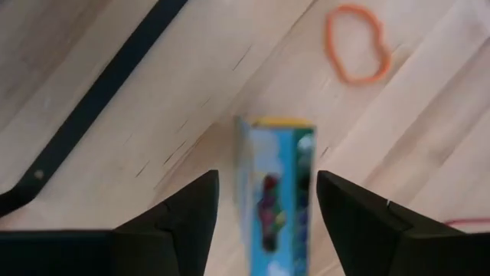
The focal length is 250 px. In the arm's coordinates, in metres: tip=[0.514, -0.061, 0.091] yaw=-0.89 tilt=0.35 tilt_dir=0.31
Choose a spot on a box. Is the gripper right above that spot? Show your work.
Box: pixel (276, 140)
Where the gripper would land: (269, 183)
Offset right in the picture ≈ 0.000 m
Offset up in the picture ≈ 0.019 m
Picture right, in the arm's axes = (cos(yaw), sin(yaw)) = (cos(-0.89), sin(-0.89)) = (0.629, -0.777)
Picture up, in the arm's axes = (-sin(yaw), cos(yaw)) = (0.777, 0.629)
Move = offset right · picture right + offset up · picture up = 0.000 · (0.629, -0.777) + 0.019 · (0.777, 0.629) = (0.015, 0.012) m
Target = tip + move = (0.514, -0.061) + (0.015, 0.012) = (0.529, -0.049) m
Distance to move = √(0.015² + 0.012²) = 0.019 m
Lined up (within 0.02 m)? 0.019 < 0.02, so yes
